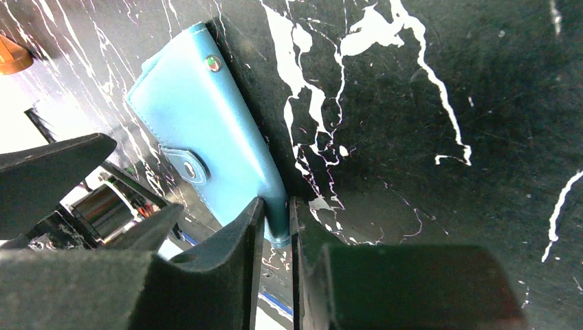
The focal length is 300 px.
whats closer to the camera the spot at (302,91) or the spot at (567,86) the spot at (567,86)
Which sits closer to the camera, the spot at (201,80) or the spot at (517,20), in this frame? the spot at (517,20)
Is the separation between the spot at (247,74) and the camera under 60 millimetres? True or false? false
distance camera the spot at (548,51) 62 millimetres
dist the spot at (201,80) to the spot at (302,91)? 43 millimetres
Need depth of the spot at (549,65) from the camera. 63 millimetres
Give me the direct distance from the spot at (567,86) to the spot at (548,51). 9 millimetres
